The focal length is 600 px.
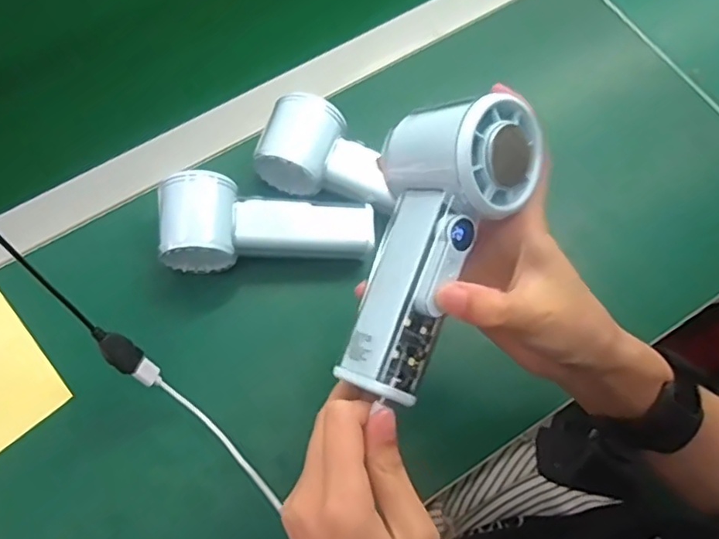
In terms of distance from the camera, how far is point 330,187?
17.75 inches

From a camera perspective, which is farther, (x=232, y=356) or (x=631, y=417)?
(x=232, y=356)

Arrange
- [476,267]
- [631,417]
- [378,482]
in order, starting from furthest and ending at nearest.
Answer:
[631,417], [476,267], [378,482]

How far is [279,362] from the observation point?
418mm

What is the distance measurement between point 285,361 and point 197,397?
6.6cm

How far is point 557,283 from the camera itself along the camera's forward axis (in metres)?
0.313

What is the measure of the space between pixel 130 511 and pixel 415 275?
0.242 m

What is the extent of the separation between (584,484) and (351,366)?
16.0 cm

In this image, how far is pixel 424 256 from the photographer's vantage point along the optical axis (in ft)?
0.951

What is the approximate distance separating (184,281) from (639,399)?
292mm

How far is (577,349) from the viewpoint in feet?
1.034

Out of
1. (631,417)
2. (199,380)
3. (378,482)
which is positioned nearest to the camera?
(378,482)

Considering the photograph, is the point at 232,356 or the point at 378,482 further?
the point at 232,356

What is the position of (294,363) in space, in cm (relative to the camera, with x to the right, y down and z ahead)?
(-4.7, 6.6, 41.9)

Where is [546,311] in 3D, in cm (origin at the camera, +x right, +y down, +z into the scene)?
(8.7, 2.0, 30.4)

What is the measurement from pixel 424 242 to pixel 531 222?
0.195 ft

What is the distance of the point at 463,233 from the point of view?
0.297 meters

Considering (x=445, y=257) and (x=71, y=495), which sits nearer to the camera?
(x=445, y=257)

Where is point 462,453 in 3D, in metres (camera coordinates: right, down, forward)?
(0.070, 0.131, 0.446)

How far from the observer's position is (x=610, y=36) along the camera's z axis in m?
0.576

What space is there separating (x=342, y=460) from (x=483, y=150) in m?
0.152

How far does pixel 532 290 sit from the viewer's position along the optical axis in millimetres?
304

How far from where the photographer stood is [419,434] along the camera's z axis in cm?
44.9
